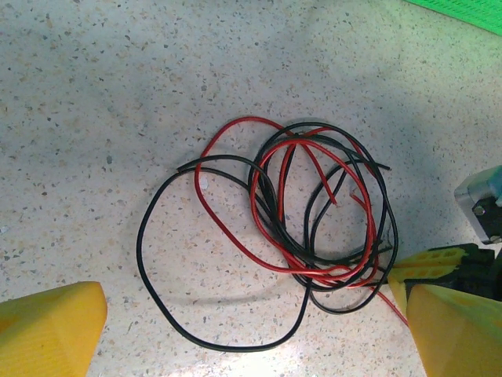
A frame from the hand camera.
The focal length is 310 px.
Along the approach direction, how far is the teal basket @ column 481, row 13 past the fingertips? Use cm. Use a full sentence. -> Measured along the approach axis, the fingertips are short of the teal basket @ column 481, row 13 by 33.1 centimetres.
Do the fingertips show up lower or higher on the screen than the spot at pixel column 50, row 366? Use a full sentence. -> In the image, the fingertips appear higher than the spot at pixel column 50, row 366.
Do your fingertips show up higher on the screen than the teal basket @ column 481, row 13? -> No.
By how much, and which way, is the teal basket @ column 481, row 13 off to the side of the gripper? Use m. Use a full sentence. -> The left-right offset of the teal basket @ column 481, row 13 with respect to the end effector is 0.253 metres right.
